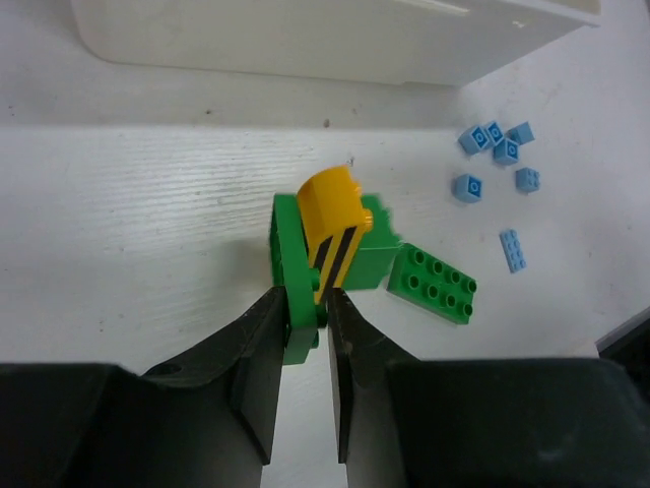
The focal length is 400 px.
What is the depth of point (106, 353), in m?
0.163
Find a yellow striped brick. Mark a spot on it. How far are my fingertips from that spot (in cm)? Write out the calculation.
Where the fingertips would meet: at (311, 293), depth ~ 14.9 cm
Yellow striped brick: at (333, 219), depth ~ 14.6 cm
Ahead = object depth - fingertip depth = 14.6 - 14.9 = -0.3 cm
Right of the fingertips ~ 0.8 cm
Down from the fingertips ~ -2.7 cm
Total distance = sqrt(ahead**2 + right**2 + down**2) = sqrt((-0.3)**2 + 0.8**2 + (-2.7)**2) = 2.8 cm
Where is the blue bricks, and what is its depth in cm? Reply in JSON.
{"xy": [493, 142], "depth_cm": 30.0}
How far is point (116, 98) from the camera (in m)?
0.180
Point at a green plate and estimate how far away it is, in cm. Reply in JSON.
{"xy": [437, 284], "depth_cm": 24.9}
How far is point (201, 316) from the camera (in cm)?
18.4
